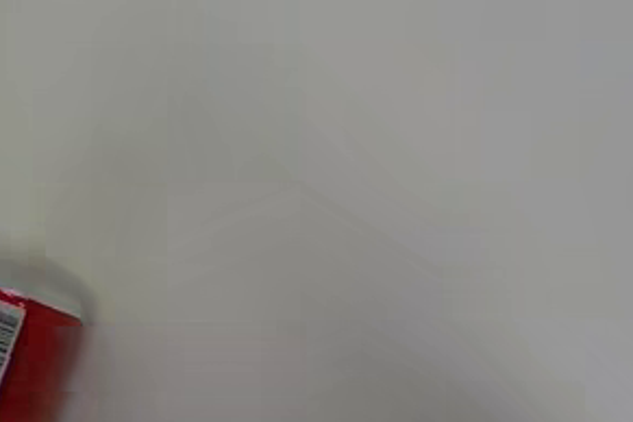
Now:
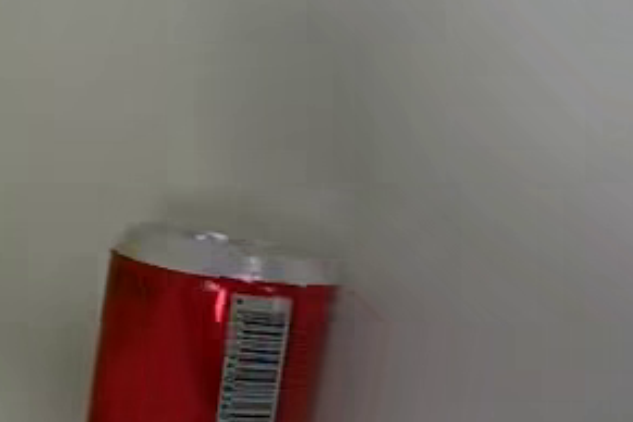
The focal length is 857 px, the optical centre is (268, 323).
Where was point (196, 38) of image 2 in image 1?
[38, 145]
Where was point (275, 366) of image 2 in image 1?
[3, 354]
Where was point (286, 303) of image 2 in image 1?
[20, 310]
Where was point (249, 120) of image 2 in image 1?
[59, 207]
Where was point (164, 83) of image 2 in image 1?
[10, 173]
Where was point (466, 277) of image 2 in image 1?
[179, 336]
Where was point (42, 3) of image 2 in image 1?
out of view
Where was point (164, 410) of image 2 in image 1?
out of view
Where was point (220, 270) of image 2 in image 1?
out of view
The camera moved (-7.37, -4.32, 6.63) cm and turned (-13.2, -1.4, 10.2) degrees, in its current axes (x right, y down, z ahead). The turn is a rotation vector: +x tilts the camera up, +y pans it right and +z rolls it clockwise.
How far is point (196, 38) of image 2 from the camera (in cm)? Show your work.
Match in image 1: (38, 145)
Lens distortion: small
With the camera's turn undone = (38, 145) rotated by (13.2, 1.4, -10.2) degrees = (-4, -26)
Shift in x = -4 - 196 = -200 px
Pixels from centre = -4 - 268 = -272 px
Depth = (focal length * move right - pixels from centre * move ahead) / shift = (857 * (-7.37) - (-272) * 6.63) / (-200) = (-6316.09 - (-1803.36)) / (-200) = -4512.73 / (-200) = 22.6 cm
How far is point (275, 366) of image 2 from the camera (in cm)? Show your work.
Match in image 1: (3, 354)
Lens distortion: small
With the camera's turn undone = (3, 354) rotated by (13.2, 1.4, -10.2) degrees = (15, 201)
Shift in x = 15 - 275 = -260 px
Pixels from centre = 15 - 268 = -253 px
Depth = (focal length * move right - pixels from centre * move ahead) / shift = (857 * (-7.37) - (-253) * 6.63) / (-260) = (-6316.09 - (-1677.39)) / (-260) = -4638.7 / (-260) = 17.8 cm
